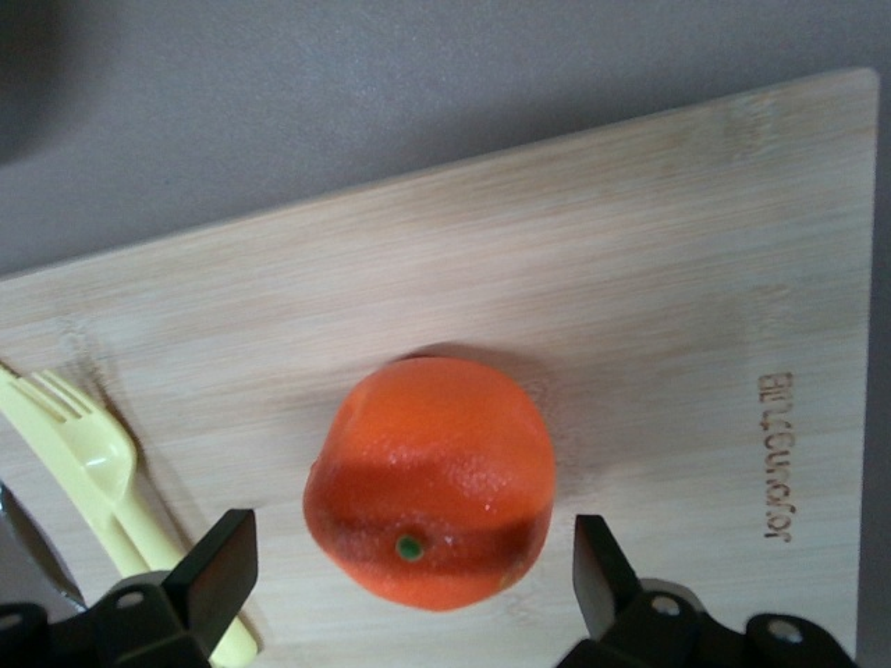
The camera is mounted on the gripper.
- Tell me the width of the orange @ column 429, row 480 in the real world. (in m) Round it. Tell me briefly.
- In reality, the orange @ column 429, row 480 is 0.07 m wide.
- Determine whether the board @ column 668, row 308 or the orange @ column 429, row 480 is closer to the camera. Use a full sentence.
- Between the board @ column 668, row 308 and the orange @ column 429, row 480, the one that comes first in depth is the orange.
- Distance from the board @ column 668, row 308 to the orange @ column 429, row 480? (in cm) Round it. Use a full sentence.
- The distance separating the orange @ column 429, row 480 and the board @ column 668, row 308 is roughly 9 cm.
